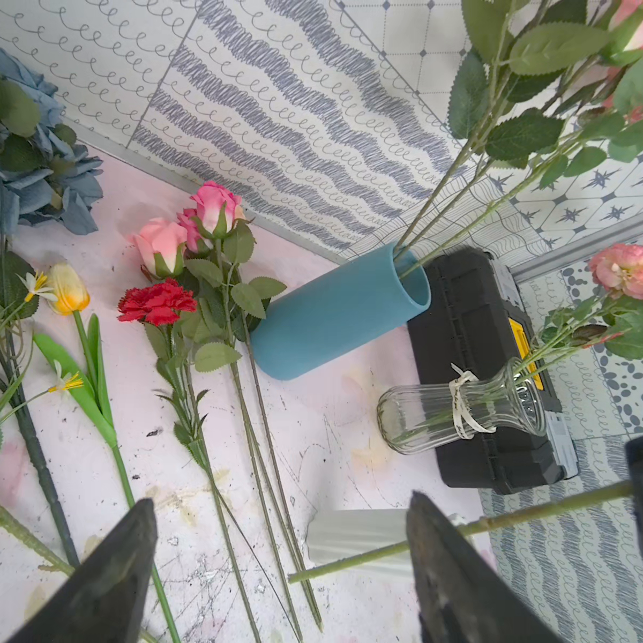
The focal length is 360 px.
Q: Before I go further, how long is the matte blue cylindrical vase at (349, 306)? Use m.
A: around 0.214 meters
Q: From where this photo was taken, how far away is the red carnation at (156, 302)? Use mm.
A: The depth is 335 millimeters.
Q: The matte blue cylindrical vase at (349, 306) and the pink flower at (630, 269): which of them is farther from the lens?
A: the pink flower
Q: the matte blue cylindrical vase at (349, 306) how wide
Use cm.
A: Somewhere near 8.1 centimeters.
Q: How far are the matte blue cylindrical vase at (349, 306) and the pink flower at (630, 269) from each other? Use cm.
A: Around 35.3 centimeters, point to point.
